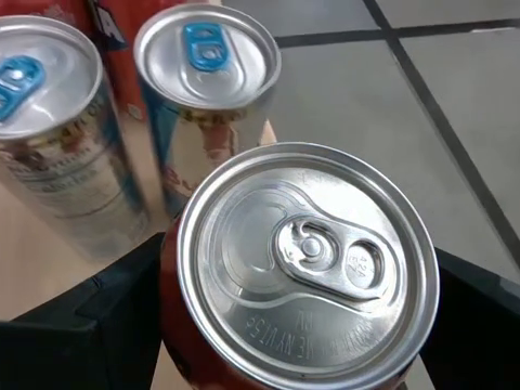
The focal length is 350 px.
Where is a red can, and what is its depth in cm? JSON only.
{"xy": [300, 275], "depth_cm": 6.8}
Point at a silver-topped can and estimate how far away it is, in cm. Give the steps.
Position in the image: (207, 53)
Endpoints: (150, 116), (272, 90)
Size in the image = √((272 − 150)² + (116 − 90)²) = 125 px
Real size ≈ 4.6 cm
Depth = focal length × real size ÷ size in the image = 350 × 4.6 ÷ 125 = 12.9 cm
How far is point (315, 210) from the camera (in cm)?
7.8
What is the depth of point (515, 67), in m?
1.751
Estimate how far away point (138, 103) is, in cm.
23.8
